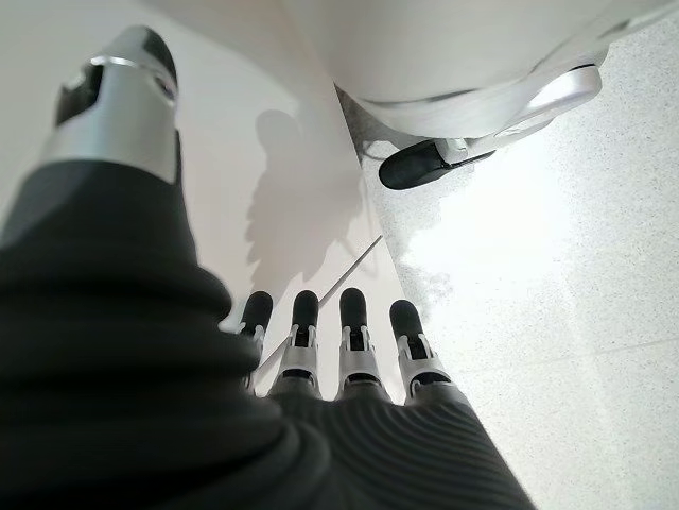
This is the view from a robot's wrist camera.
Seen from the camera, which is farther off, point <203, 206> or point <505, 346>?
point <505, 346>
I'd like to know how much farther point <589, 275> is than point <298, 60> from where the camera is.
approximately 5.7 inches
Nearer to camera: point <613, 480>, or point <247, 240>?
point <247, 240>
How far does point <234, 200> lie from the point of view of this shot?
approximately 7.6 inches
